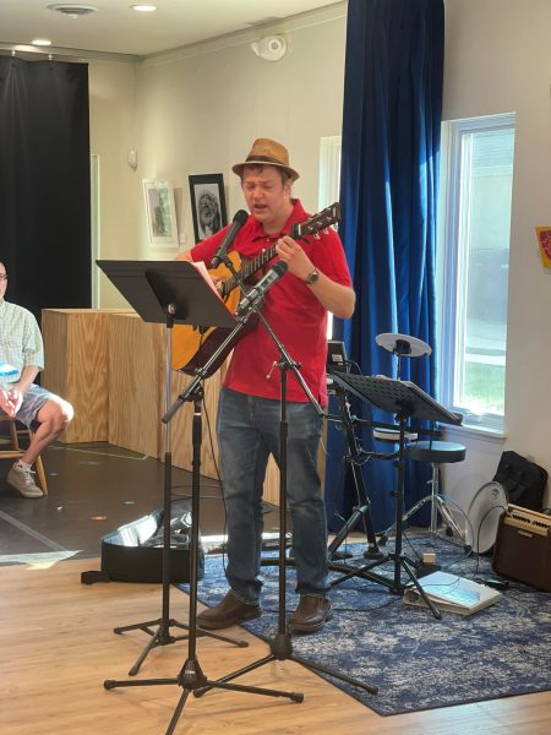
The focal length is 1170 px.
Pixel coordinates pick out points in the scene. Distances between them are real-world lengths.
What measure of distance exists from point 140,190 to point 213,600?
5.66 meters

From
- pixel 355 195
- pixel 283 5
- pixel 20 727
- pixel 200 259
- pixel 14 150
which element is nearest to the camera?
pixel 20 727

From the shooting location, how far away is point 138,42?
8.66 m

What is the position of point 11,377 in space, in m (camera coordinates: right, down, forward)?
(-1.40, 0.06, 6.21)

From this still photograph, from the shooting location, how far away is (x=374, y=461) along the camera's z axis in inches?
225

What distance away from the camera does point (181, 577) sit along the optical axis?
468 centimetres

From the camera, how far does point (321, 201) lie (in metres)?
7.26

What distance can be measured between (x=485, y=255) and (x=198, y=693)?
10.1 feet

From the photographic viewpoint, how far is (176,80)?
351 inches

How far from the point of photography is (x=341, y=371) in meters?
4.89

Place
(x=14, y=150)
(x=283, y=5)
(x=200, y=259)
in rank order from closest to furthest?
(x=200, y=259), (x=283, y=5), (x=14, y=150)

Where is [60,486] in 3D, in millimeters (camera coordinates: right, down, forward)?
(-1208, 671, 6582)

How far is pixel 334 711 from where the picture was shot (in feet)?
11.2

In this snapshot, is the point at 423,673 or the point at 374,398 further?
the point at 374,398

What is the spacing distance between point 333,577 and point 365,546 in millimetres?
613

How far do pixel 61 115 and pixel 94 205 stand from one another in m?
0.84

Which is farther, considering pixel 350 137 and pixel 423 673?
pixel 350 137

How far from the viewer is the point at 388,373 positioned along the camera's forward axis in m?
5.74

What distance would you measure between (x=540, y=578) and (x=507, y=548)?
22 cm

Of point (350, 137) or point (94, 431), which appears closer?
point (350, 137)

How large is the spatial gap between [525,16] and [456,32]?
1.53 ft

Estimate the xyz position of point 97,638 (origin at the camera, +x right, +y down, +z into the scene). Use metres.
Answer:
(-0.61, 0.93, 4.00)

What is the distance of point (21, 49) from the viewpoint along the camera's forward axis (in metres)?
8.93
